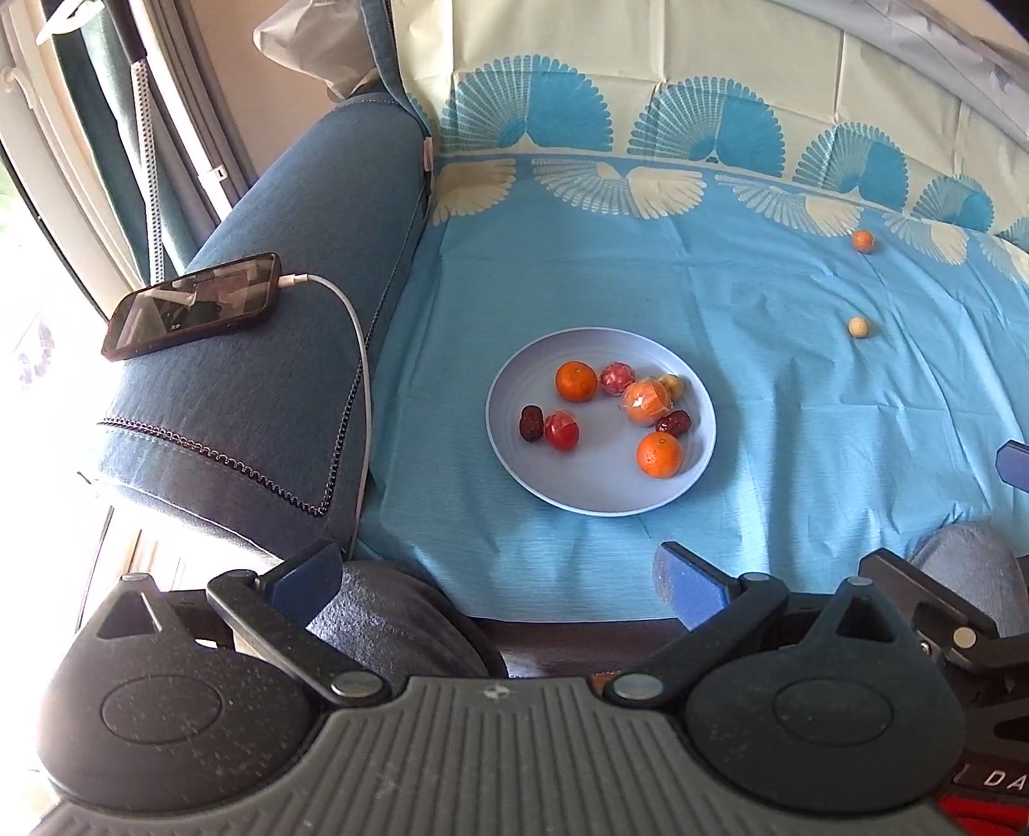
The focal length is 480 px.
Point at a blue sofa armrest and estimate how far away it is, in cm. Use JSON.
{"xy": [241, 433], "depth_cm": 27.9}
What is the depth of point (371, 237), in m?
0.465
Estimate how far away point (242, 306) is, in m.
0.307
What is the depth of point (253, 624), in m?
0.074
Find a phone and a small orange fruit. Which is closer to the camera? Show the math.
Phone: at (226, 297), depth ≈ 31.2 cm
Small orange fruit: at (659, 454), depth ≈ 36.6 cm
Compare the depths: 31.2 < 36.6
Closer: phone
